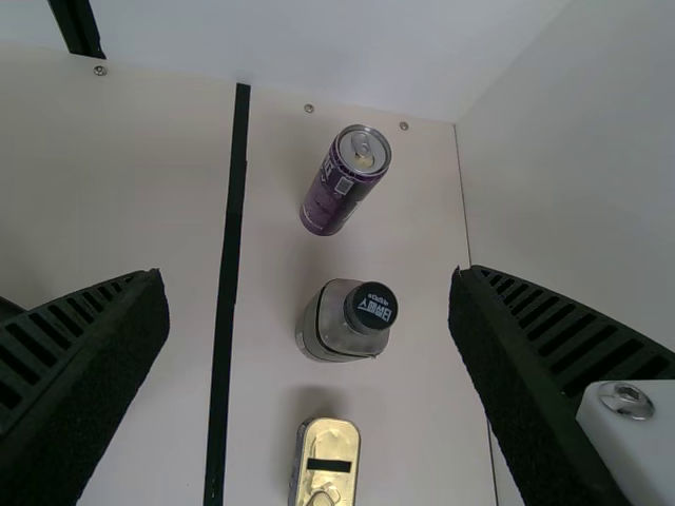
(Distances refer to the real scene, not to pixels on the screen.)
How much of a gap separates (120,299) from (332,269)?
1.345ft

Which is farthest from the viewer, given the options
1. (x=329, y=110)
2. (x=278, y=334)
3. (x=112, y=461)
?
(x=329, y=110)

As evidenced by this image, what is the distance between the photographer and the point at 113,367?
8.1 cm

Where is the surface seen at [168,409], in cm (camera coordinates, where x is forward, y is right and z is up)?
(40.1, -16.6, -15.3)

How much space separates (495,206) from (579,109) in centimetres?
14.9

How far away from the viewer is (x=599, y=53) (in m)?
0.40

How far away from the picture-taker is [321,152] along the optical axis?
0.55m

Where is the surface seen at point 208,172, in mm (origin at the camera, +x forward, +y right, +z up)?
(491, -154, 95)

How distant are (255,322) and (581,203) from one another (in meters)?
0.35

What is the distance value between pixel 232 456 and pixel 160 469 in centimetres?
6.5

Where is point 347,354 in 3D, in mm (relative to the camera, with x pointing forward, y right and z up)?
(354, 8, -87)

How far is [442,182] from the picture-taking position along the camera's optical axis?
1.934 ft

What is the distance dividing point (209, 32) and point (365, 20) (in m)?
0.18

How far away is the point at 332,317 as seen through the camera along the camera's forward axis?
0.34m

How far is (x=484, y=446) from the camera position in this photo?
0.48 metres

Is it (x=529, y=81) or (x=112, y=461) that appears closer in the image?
(x=112, y=461)

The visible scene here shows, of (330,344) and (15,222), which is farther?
(15,222)

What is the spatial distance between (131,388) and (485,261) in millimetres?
507

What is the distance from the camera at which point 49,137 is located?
1.480 ft

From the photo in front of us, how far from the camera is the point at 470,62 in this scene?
0.52 metres

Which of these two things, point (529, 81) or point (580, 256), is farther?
point (529, 81)

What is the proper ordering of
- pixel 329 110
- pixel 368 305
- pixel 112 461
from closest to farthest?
1. pixel 368 305
2. pixel 112 461
3. pixel 329 110

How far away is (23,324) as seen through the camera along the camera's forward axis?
0.08 m
